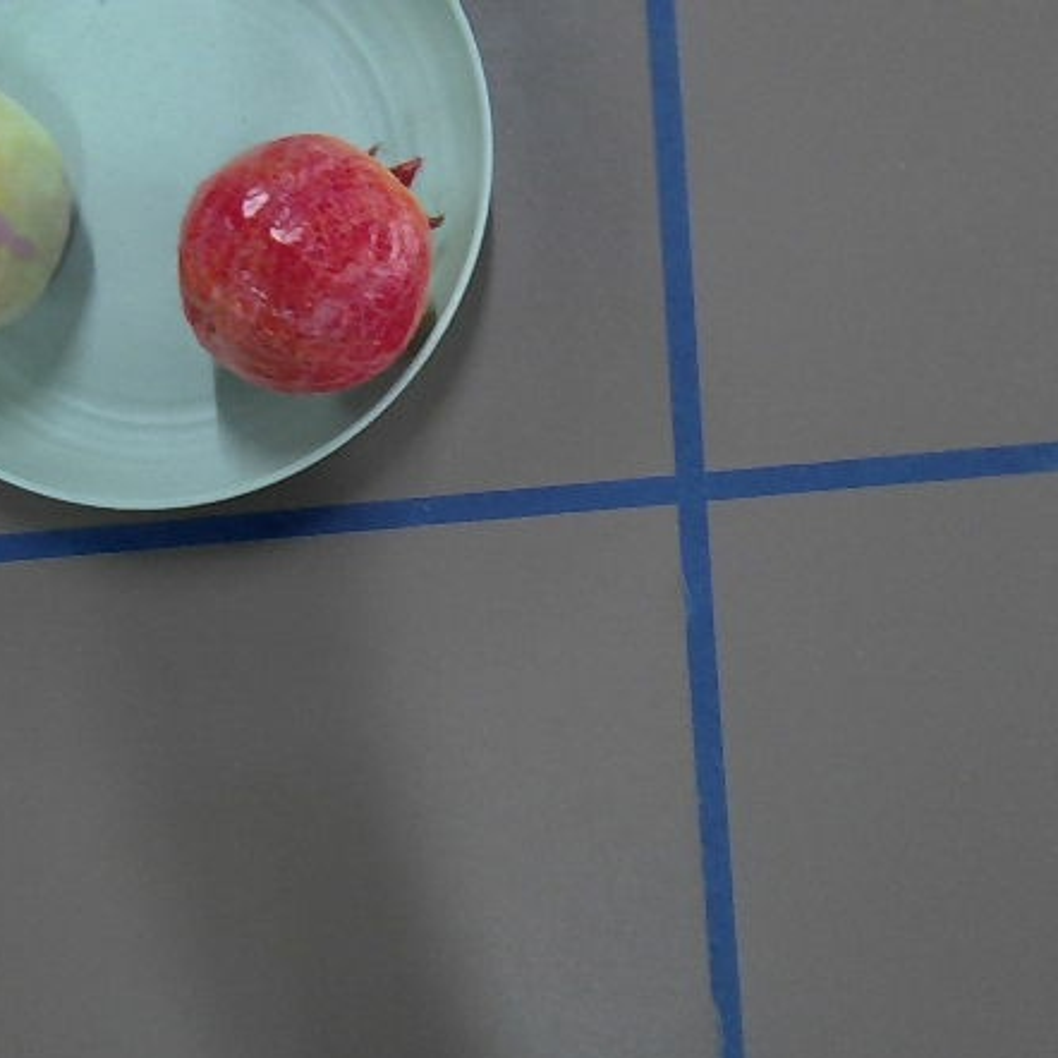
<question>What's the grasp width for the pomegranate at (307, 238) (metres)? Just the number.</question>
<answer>0.074</answer>
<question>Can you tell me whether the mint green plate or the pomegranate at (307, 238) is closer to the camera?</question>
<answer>pomegranate</answer>
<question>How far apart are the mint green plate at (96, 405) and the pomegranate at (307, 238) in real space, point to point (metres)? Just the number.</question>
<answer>0.117</answer>
